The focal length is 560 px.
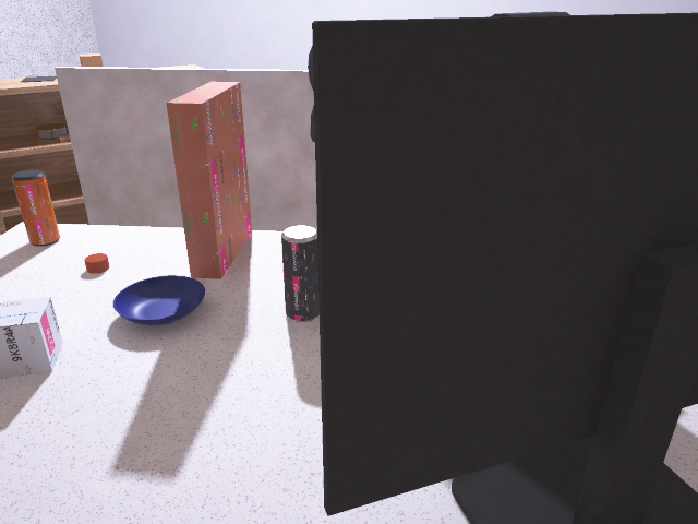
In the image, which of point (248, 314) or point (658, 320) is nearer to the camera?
point (658, 320)

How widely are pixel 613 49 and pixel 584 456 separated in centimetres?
42.6

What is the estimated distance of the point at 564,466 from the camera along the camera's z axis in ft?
1.860

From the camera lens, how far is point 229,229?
967 mm

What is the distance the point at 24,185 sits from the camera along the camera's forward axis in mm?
995

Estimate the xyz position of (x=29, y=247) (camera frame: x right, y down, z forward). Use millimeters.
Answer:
(-595, -27, 1049)

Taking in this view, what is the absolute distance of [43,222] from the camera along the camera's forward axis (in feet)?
3.388

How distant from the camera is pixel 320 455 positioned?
59.2cm

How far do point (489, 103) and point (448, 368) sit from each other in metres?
0.171

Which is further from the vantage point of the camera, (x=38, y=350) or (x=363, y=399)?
(x=38, y=350)

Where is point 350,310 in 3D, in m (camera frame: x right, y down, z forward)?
(0.001, 0.028, 0.324)

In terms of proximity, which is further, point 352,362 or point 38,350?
point 38,350

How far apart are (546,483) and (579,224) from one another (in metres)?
0.310

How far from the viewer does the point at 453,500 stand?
1.777 ft

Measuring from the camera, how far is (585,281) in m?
0.381

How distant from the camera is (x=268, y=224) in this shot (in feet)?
4.592

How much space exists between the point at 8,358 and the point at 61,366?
0.201ft
